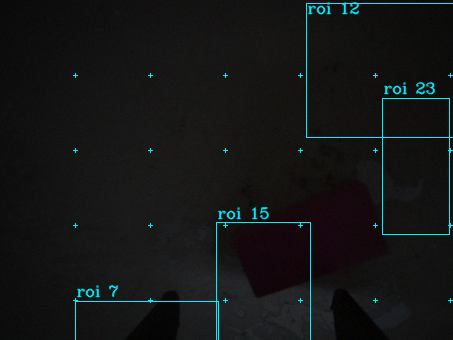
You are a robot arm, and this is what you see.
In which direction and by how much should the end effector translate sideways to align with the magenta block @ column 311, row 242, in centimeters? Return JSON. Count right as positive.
{"right_cm": 2.5}
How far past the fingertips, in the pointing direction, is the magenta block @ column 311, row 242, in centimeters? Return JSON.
{"answer_cm": 1.2}
